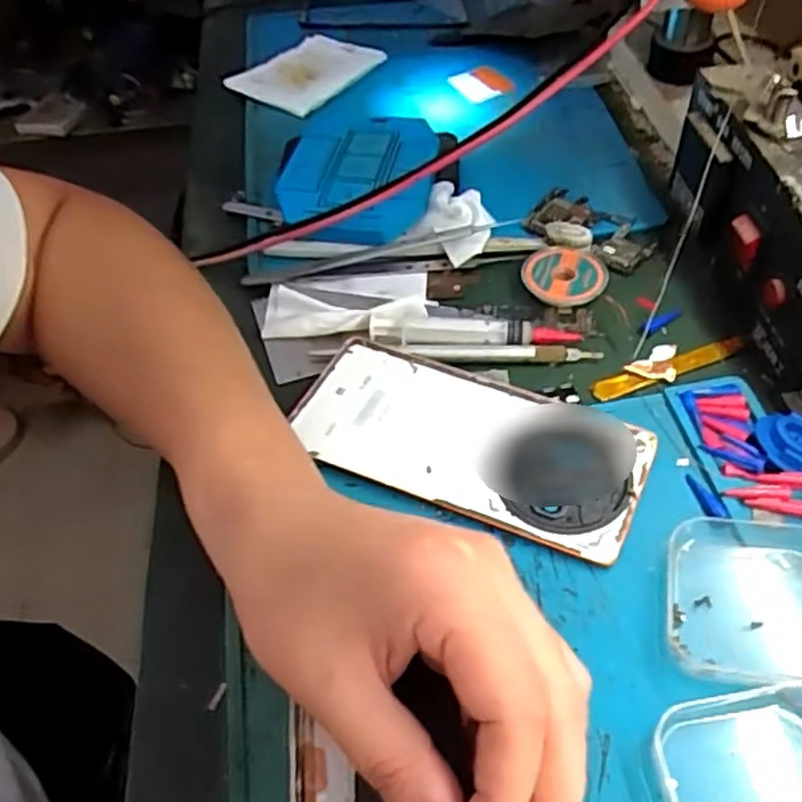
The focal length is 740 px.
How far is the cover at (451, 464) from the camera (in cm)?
33.5
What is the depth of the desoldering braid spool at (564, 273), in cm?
40.4
